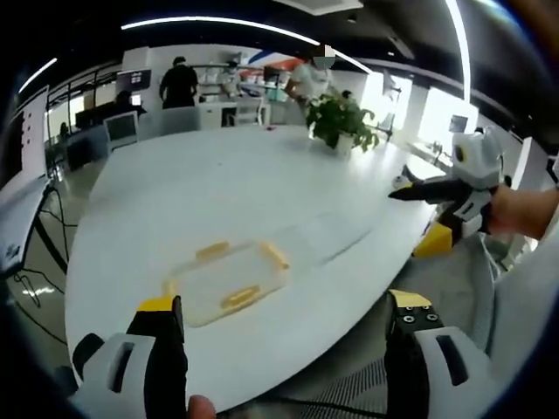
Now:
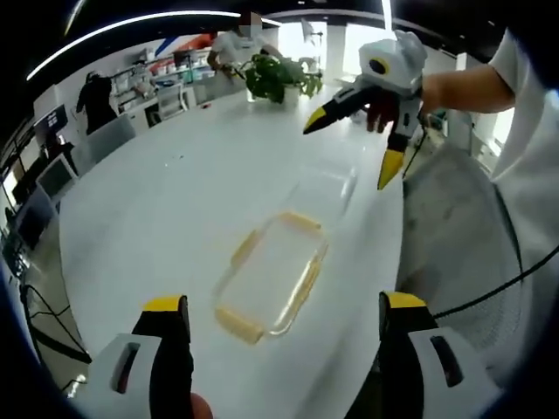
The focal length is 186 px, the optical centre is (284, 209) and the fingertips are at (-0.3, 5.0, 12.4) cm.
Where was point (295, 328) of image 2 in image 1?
[212, 328]
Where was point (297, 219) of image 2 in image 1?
[270, 252]
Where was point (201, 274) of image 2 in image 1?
[172, 255]
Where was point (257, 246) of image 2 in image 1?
[224, 258]
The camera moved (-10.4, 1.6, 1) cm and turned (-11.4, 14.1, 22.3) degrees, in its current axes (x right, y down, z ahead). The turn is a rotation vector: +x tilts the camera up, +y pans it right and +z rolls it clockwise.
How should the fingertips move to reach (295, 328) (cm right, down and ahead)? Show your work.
Match in image 1: (212, 328)
Lens distortion: too large to triangulate
Depth ≈ 19.1 cm
Right of the camera ≈ 1.3 cm
Down from the camera ≈ 14.4 cm
Offset = (right, down, depth) - fingertips = (1.3, 14.4, 19.1) - (-0.3, 5.0, 12.4) = (1.6, 9.4, 6.7) cm
If I closed now, would that point be between the fingertips? no
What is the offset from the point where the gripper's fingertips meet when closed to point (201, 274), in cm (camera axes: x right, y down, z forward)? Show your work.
Match in image 1: (172, 255)
Lens distortion: too large to triangulate
Depth ≈ 23.8 cm
Right of the camera ≈ -12.1 cm
Down from the camera ≈ 9.4 cm
Offset = (right, down, depth) - fingertips = (-12.1, 9.4, 23.8) - (-0.3, 5.0, 12.4) = (-11.8, 4.4, 11.4) cm
If I closed now, would that point be between the fingertips? no
